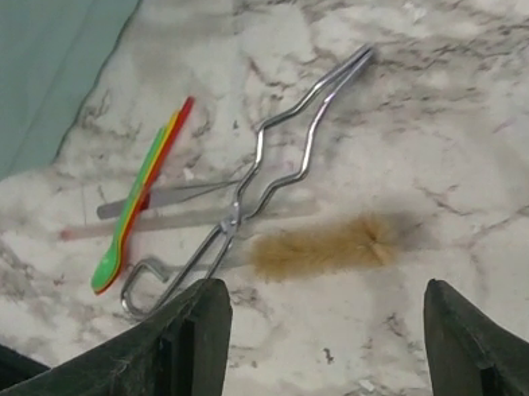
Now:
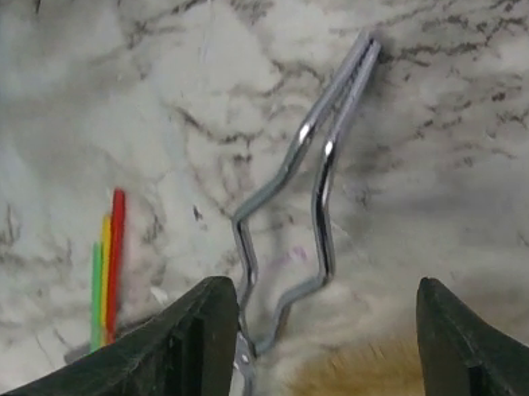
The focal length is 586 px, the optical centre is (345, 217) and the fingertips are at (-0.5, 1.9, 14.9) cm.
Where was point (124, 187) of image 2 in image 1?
[195, 97]
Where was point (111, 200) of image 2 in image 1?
[183, 103]
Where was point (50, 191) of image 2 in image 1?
[143, 88]
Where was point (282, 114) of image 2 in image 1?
[309, 78]
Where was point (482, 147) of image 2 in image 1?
[410, 124]
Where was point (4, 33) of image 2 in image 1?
out of view
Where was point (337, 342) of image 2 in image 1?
[293, 228]
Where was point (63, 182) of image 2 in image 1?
[155, 84]
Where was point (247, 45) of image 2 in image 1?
[303, 33]
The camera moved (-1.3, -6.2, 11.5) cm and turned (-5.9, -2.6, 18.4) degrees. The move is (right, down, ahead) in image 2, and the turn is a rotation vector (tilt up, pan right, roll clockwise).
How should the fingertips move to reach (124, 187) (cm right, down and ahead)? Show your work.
Match in image 1: (195, 97)
Lens distortion: small
Without the rotation = (195, 97) rotated by (5.9, 2.6, -18.4) degrees = (180, 86)
Parallax in y = 86 - 187 = -101 px
Pixels from centre = 86 - 217 = -131 px
Depth = (focal length × move down - pixels from centre × move ahead) / parallax = (586 × (-6.2) - (-131) × 11.5) / (-101) = (-3633.2 - (-1506.5)) / (-101) = -2126.7 / (-101) = 21.1 cm
Right of the camera = (x - centre x) × depth / focal length = (124 - 345) × 21.1 / 586 = -8.0 cm
Down from the camera = (y - centre y) × depth / focal length = (187 - 217) × 21.1 / 586 = -1.1 cm
Offset = (right, down, depth) - fingertips = (-8.0, -1.1, 21.1) - (-0.5, 1.9, 14.9) = (-7.5, -3.0, 6.2) cm
Between the fingers? no
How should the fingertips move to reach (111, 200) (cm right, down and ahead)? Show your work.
Match in image 1: (183, 103)
Lens distortion: small
Without the rotation = (183, 103) rotated by (5.9, 2.6, -18.4) degrees = (170, 96)
Parallax in y = 96 - 200 = -104 px
Pixels from centre = 96 - 217 = -121 px
Depth = (focal length × move down - pixels from centre × move ahead) / parallax = (586 × (-6.2) - (-121) × 11.5) / (-104) = (-3633.2 - (-1391.5)) / (-104) = -2241.7 / (-104) = 21.6 cm
Right of the camera = (x - centre x) × depth / focal length = (111 - 345) × 21.6 / 586 = -8.6 cm
Down from the camera = (y - centre y) × depth / focal length = (200 - 217) × 21.6 / 586 = -0.6 cm
Offset = (right, down, depth) - fingertips = (-8.6, -0.6, 21.6) - (-0.5, 1.9, 14.9) = (-8.1, -2.5, 6.7) cm
Between the fingers? no
